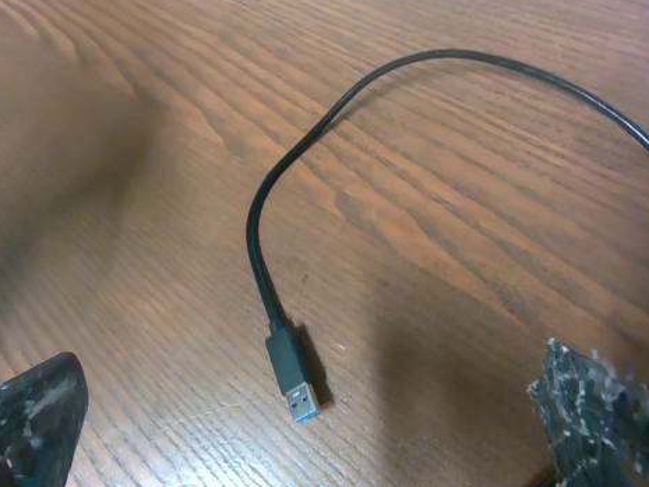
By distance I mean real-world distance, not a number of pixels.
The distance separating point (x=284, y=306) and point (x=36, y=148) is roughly 21.5 centimetres.
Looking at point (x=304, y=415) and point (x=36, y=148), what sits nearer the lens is point (x=304, y=415).
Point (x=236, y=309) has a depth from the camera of 22.0 centimetres.
